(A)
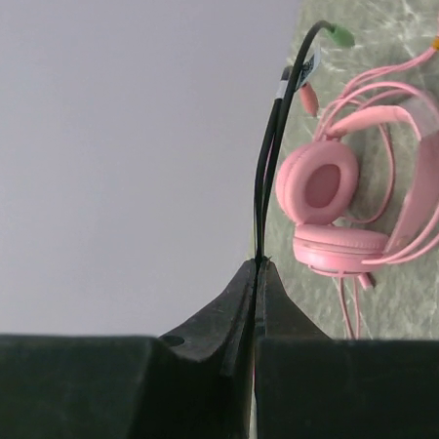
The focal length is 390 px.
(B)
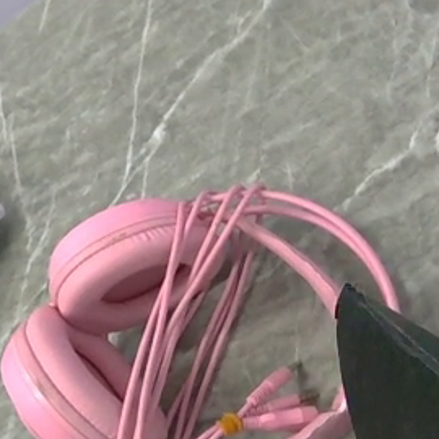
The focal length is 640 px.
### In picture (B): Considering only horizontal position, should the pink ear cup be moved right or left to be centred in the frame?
right

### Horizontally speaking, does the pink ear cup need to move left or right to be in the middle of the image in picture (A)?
left

